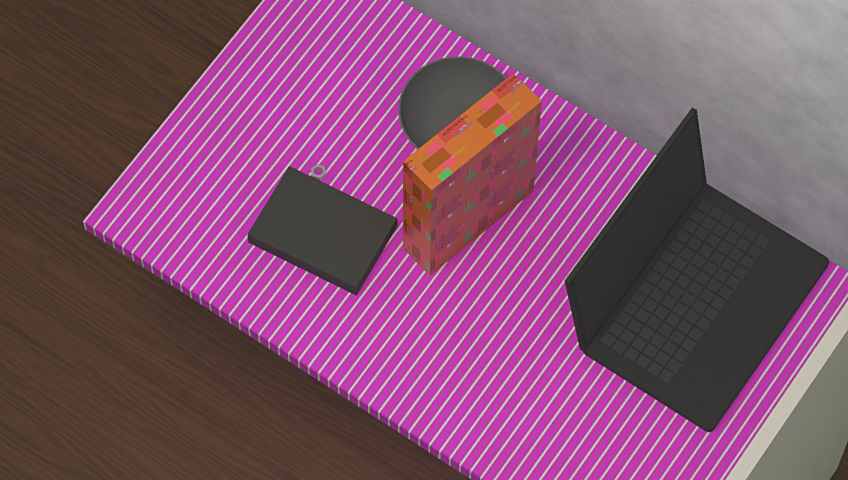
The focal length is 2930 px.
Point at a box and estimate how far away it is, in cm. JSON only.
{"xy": [322, 230], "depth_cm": 408.7}
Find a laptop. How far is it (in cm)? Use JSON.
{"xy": [687, 286], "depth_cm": 407.5}
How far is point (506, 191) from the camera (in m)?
4.061
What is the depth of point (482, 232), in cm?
411.7
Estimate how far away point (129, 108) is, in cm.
497.7
